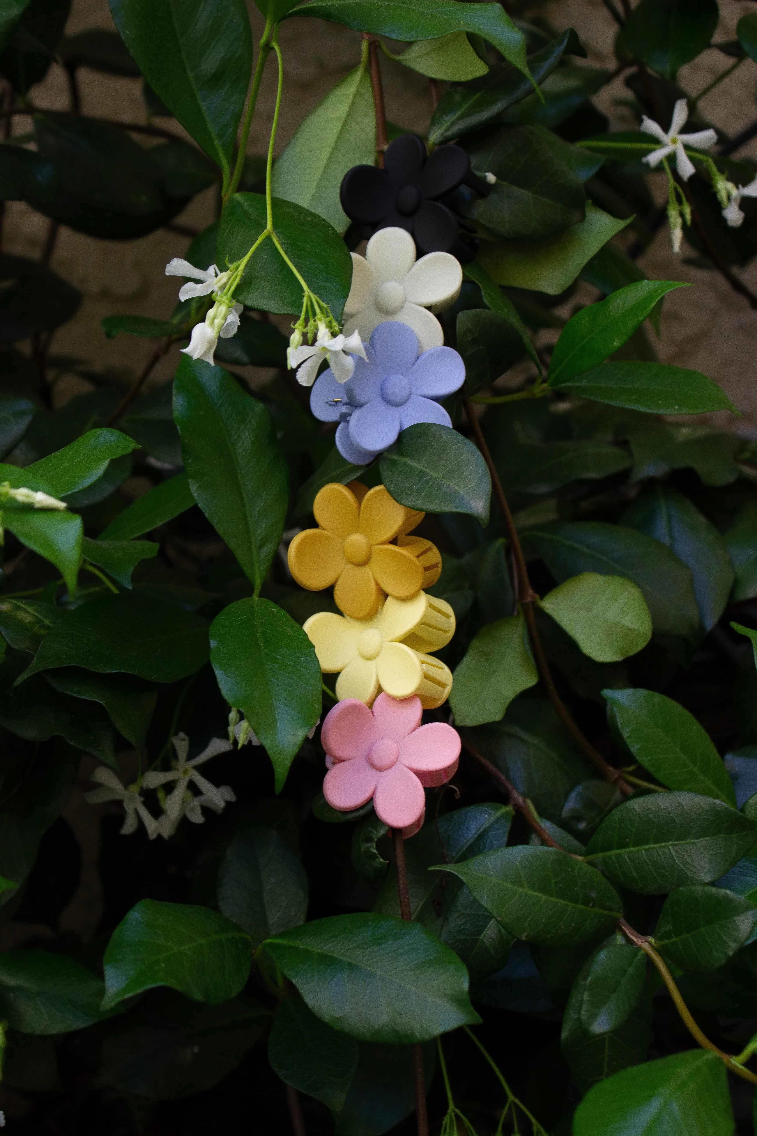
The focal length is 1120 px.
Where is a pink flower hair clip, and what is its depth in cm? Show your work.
Position in the image: (386, 758)
Edge pixels: (321, 730), (447, 781)
Span in pixels = sqrt((447 - 321)^2 + (781 - 730)^2) = 136 px
True span: about 4.0 cm
Depth = focal length * true span / span in pixels = 1120 * 4.0 / 136 = 32.9 cm
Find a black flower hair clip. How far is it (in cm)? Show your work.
Position in the image: (412, 194)
Edge pixels: (342, 183), (486, 196)
Span in pixels = sqrt((486 - 342)^2 + (196 - 183)^2) = 145 px
True span: about 4.6 cm
Depth = focal length * true span / span in pixels = 1120 * 4.6 / 145 = 35.5 cm
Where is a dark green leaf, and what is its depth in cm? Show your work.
Position in the image: (375, 977)
Edge pixels: (266, 943), (474, 1011)
Span in pixels = sqrt((474 - 266)^2 + (1011 - 943)^2) = 219 px
True span: about 6.0 cm
Depth = focal length * true span / span in pixels = 1120 * 6.0 / 219 = 30.7 cm
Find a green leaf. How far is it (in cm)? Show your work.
Position in the image: (233, 462)
Edge pixels: (187, 356), (260, 587)
Span in pixels = sqrt((260 - 187)^2 + (587 - 356)^2) = 242 px
True span: about 7.3 cm
Depth = focal length * true span / span in pixels = 1120 * 7.3 / 242 = 33.8 cm
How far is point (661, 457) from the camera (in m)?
0.472
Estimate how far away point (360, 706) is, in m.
0.331
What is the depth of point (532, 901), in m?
0.315
